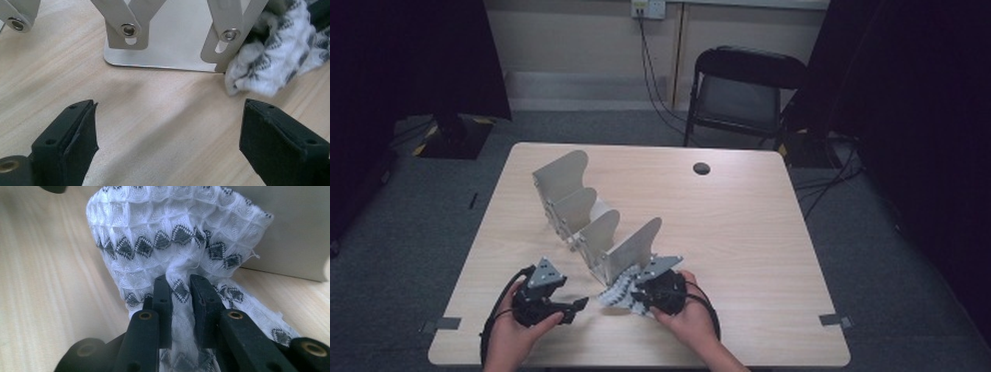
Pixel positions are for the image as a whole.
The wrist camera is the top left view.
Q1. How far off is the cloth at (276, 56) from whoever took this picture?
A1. The camera is 13.3cm from the cloth at (276, 56).

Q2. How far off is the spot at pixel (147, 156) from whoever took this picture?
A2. The camera is 13.7cm from the spot at pixel (147, 156).

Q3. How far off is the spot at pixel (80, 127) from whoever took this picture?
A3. The camera is 7.9cm from the spot at pixel (80, 127).

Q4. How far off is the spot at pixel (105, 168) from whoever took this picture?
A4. The camera is 13.1cm from the spot at pixel (105, 168).

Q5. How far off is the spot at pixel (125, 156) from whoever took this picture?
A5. The camera is 13.5cm from the spot at pixel (125, 156).

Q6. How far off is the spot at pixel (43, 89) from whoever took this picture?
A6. The camera is 14.9cm from the spot at pixel (43, 89).

